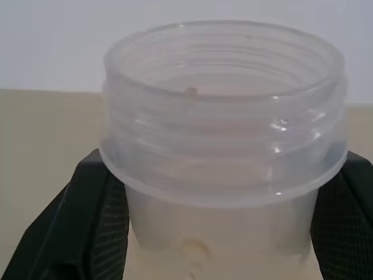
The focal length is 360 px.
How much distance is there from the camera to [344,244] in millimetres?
69

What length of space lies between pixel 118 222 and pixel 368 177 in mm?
52

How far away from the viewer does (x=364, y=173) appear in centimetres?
7.1

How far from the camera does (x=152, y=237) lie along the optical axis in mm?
78

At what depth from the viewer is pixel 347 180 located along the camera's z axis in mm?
70

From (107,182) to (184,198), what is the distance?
0.051 ft

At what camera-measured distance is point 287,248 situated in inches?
3.15

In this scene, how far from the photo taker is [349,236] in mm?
67

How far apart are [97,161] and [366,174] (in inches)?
2.19

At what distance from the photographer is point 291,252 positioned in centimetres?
8.2

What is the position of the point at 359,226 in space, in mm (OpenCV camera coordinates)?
(32, 16, 64)

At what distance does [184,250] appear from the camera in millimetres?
77

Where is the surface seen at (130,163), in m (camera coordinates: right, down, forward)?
(-0.012, 0.005, 0.074)
